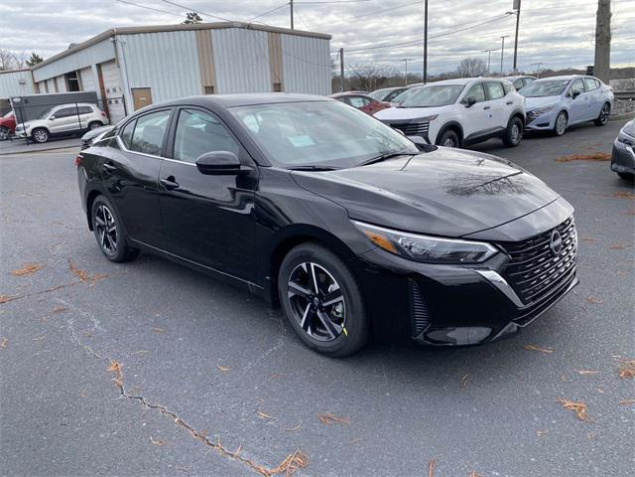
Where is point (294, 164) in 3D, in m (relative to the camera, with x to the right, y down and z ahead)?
(-0.16, -0.52, 3.49)

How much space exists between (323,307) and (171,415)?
43.1 inches

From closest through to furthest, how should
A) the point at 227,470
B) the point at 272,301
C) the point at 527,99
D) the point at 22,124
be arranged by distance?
the point at 227,470
the point at 272,301
the point at 527,99
the point at 22,124

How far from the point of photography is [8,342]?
3.72m

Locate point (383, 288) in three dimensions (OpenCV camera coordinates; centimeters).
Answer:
(37, 28, 279)

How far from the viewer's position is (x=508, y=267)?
2723 mm

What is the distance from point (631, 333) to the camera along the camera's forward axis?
3.32 meters

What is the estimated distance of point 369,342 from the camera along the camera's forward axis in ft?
10.1

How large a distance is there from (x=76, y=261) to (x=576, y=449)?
502cm

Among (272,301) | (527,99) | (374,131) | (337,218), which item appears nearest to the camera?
(337,218)

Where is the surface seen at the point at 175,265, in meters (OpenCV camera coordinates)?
(-1.47, 0.28, 5.16)

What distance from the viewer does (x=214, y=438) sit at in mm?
2574

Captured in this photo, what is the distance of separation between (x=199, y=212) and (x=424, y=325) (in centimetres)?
197

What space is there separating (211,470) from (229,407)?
47 cm

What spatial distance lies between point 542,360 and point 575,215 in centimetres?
380

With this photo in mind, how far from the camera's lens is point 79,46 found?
93.2 ft

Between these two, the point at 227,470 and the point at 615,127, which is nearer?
the point at 227,470

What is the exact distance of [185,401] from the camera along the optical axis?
2.89 m

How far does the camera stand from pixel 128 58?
23.9m

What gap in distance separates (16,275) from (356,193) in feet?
13.1

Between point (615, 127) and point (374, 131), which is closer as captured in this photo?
point (374, 131)

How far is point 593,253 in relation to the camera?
15.9 feet

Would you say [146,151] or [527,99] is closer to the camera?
[146,151]
